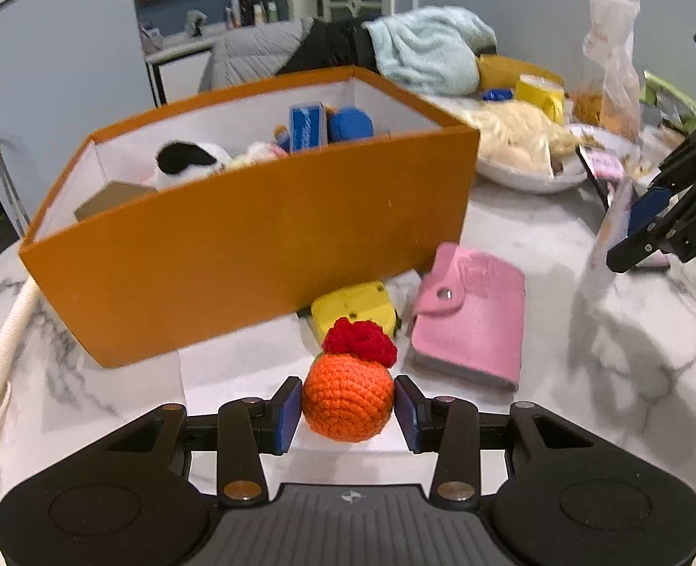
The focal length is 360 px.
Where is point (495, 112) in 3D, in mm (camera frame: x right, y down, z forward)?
(198, -232, 426)

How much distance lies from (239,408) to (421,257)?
0.199 m

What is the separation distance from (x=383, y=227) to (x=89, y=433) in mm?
247

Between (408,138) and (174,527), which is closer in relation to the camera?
(174,527)

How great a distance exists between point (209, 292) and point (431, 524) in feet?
0.638

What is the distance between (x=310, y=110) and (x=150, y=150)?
17.5 centimetres

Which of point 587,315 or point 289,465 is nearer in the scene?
point 289,465

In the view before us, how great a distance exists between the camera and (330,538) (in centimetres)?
4.7

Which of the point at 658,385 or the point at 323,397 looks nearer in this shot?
the point at 323,397

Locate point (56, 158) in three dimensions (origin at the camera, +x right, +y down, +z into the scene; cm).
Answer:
(-135.4, -59.9, 121.3)

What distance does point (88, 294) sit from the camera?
17.6 centimetres

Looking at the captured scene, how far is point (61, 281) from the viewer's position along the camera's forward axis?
0.162 metres

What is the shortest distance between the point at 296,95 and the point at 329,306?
0.245 meters

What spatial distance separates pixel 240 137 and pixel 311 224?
0.210 m

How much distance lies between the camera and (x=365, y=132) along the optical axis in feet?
0.968

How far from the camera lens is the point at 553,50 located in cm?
69.1

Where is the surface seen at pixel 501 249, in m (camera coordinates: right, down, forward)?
(0.136, -0.031, 0.304)

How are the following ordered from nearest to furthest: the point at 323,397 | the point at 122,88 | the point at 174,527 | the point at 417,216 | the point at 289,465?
1. the point at 174,527
2. the point at 323,397
3. the point at 289,465
4. the point at 417,216
5. the point at 122,88

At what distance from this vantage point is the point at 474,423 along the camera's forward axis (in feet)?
0.284

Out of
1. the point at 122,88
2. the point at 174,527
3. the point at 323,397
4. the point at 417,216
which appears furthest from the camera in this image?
the point at 122,88

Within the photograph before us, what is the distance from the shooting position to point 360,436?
13.3 centimetres

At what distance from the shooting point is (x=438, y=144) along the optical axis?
0.672 feet

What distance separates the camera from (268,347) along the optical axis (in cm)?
23.7
